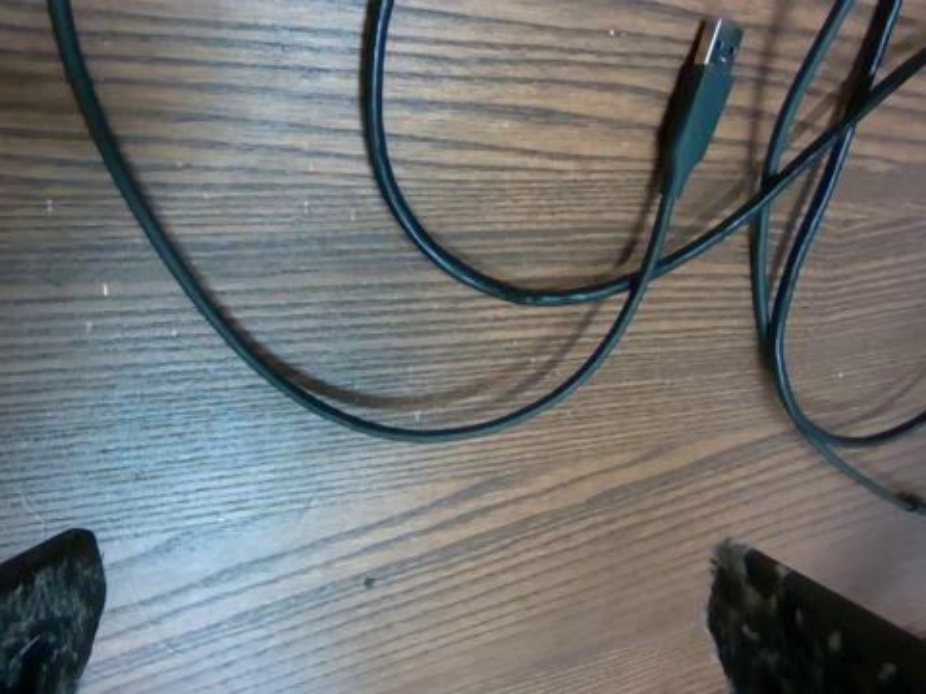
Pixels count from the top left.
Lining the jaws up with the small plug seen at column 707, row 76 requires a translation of 3.3 in to the right and 2.5 in up.
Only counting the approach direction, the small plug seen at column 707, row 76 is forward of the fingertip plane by 4.9 in.
